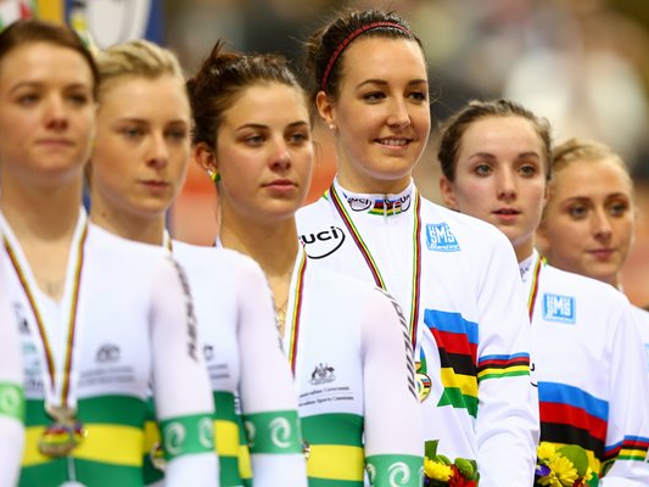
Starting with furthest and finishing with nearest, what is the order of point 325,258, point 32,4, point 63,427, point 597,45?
point 597,45 → point 32,4 → point 325,258 → point 63,427

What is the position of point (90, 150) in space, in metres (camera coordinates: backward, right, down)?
(-8.55, -0.58, -0.23)

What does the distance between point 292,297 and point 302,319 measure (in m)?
0.08

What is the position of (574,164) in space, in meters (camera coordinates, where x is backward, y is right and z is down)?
(-14.57, 1.06, -0.33)

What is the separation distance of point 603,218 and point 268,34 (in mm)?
14196

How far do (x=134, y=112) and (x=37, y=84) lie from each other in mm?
657

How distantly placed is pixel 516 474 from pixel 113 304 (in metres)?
2.47

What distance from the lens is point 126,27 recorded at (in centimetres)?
1469

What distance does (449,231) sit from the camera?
1157cm

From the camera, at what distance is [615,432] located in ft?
40.4

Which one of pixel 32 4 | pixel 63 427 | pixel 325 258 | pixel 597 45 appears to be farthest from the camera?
pixel 597 45

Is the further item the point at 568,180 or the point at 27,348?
the point at 568,180

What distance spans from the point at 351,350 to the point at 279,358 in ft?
2.32

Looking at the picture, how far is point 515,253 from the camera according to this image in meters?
12.5

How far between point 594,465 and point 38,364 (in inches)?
175

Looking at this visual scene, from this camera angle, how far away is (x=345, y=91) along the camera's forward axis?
11516 millimetres

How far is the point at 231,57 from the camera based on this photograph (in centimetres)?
1023

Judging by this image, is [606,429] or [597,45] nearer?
[606,429]

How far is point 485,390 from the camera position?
36.3 feet

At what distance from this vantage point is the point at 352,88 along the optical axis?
11.4 m

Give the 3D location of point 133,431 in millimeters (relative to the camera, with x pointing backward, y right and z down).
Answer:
(-8438, -472, 464)

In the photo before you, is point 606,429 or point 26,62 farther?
point 606,429

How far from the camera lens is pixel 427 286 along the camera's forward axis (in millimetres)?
11211
